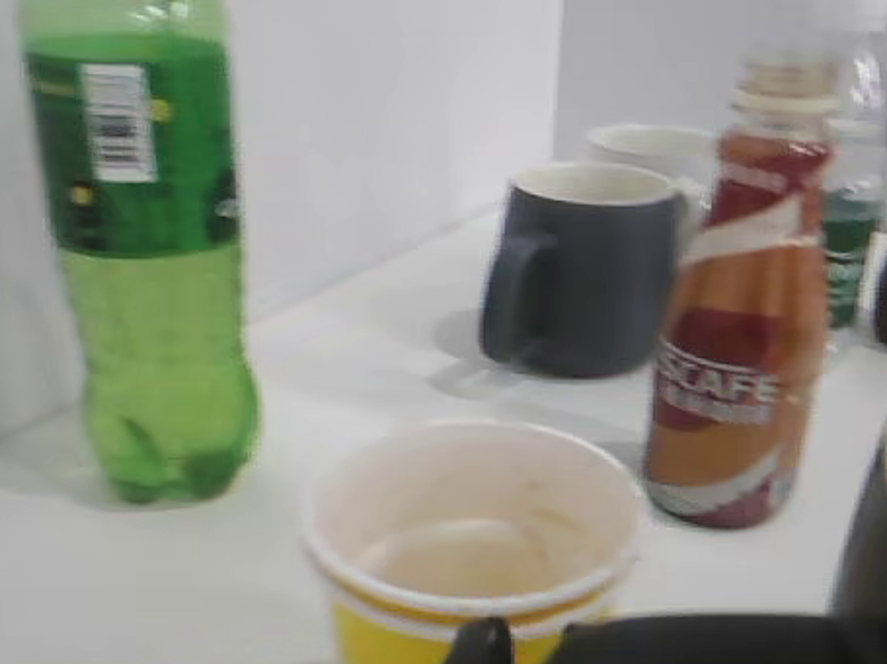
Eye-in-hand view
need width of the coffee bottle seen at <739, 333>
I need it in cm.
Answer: 4.8 centimetres
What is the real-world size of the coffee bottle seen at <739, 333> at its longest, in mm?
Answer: 156 millimetres
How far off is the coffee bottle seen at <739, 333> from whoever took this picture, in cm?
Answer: 30.9 centimetres
